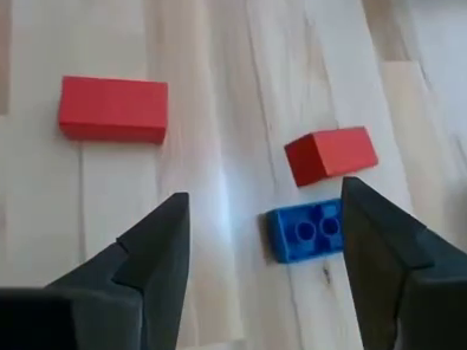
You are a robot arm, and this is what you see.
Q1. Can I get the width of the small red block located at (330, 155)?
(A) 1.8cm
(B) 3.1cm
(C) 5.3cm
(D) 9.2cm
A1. B

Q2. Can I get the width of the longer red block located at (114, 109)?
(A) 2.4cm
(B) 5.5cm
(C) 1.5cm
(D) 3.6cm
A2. D

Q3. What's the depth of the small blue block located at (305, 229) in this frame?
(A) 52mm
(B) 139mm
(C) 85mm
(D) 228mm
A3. D

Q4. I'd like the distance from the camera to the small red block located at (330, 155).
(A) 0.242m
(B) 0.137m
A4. A

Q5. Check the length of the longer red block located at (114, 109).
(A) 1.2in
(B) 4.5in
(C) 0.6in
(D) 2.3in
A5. D

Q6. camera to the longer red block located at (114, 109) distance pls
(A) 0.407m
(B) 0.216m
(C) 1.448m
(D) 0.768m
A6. B

